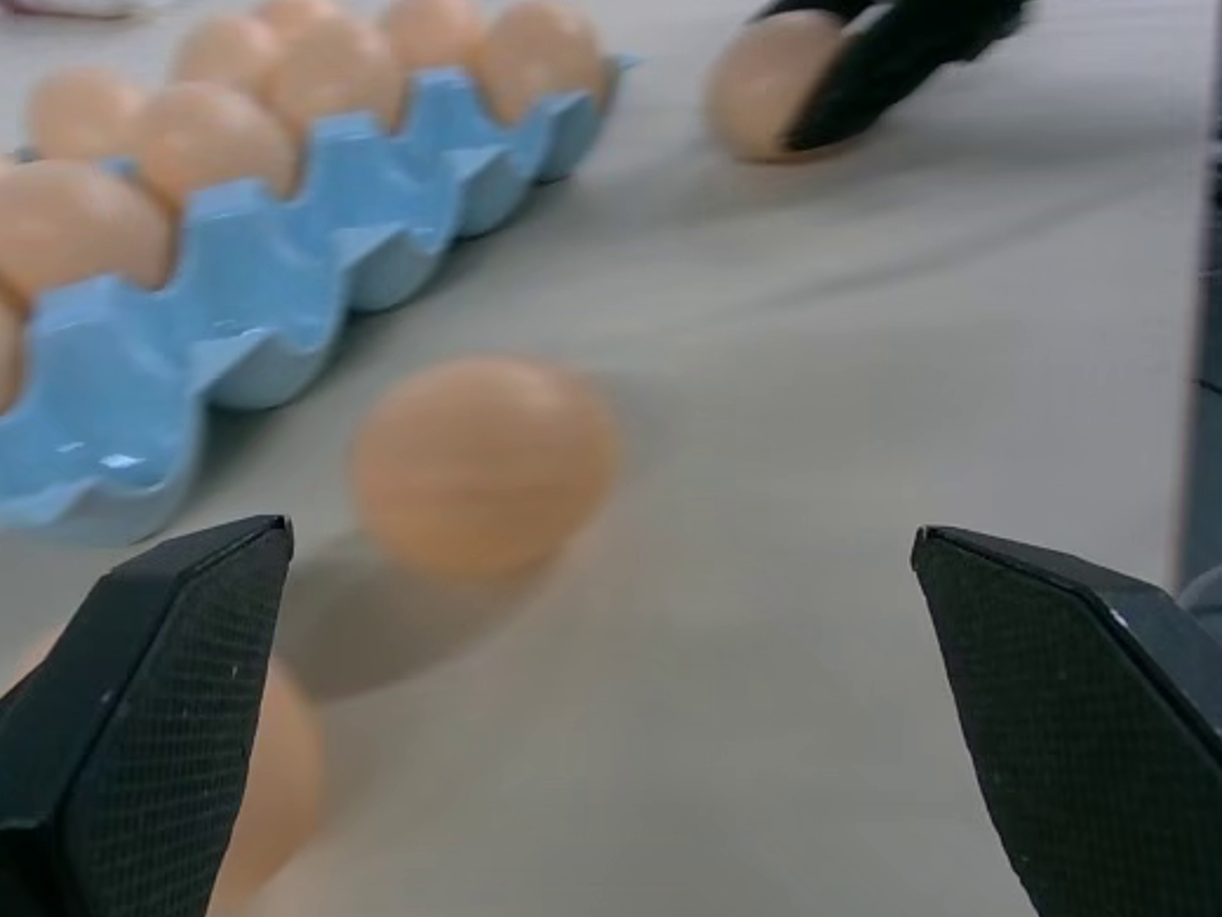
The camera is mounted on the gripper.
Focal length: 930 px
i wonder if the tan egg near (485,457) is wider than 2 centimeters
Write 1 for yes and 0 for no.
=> 1
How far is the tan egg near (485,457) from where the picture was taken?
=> 15.8 centimeters
